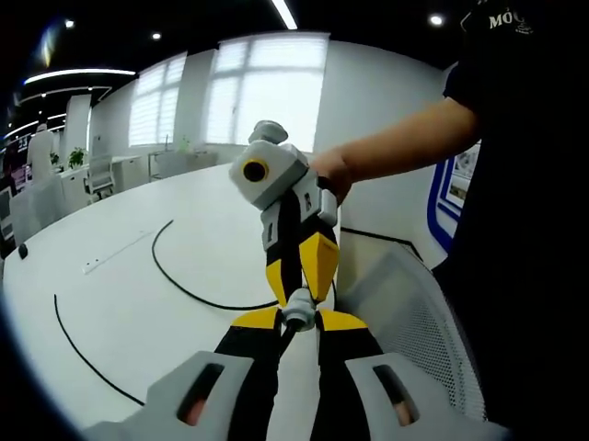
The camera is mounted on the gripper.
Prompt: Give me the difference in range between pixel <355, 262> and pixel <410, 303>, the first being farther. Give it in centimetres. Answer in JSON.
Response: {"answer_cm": 181.1}

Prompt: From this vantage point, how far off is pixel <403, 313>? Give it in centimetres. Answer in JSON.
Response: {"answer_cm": 25.1}

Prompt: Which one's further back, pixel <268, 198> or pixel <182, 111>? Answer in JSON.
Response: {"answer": "pixel <182, 111>"}

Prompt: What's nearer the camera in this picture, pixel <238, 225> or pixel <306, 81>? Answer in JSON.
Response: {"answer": "pixel <238, 225>"}

